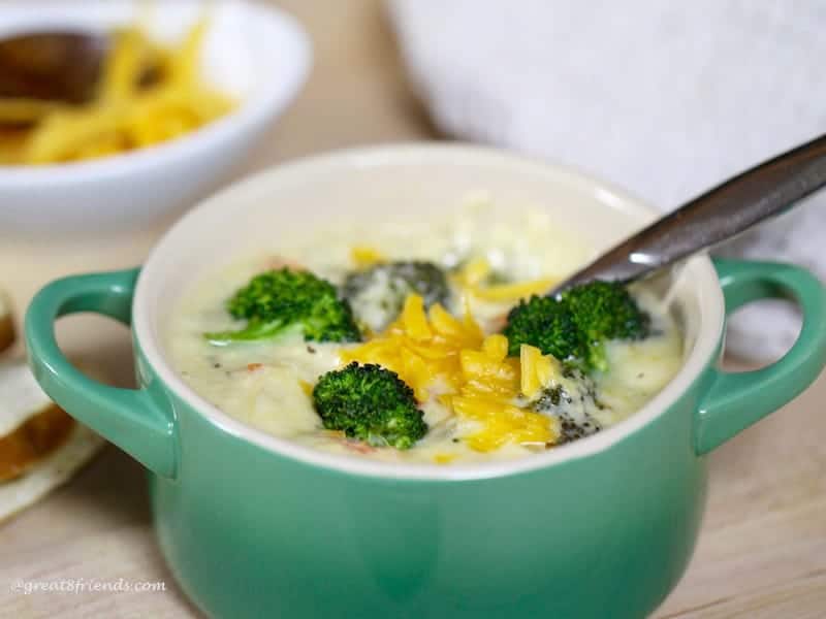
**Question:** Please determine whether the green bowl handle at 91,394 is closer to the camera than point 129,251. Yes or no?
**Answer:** yes

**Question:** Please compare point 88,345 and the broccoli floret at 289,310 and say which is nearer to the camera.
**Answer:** Should be the broccoli floret at 289,310.

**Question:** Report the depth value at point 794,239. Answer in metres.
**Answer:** Somewhere near 0.401 metres.

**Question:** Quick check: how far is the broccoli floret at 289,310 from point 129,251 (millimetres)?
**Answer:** Estimated: 109 millimetres.

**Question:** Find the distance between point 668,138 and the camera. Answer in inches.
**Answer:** I'd estimate 16.6 inches.

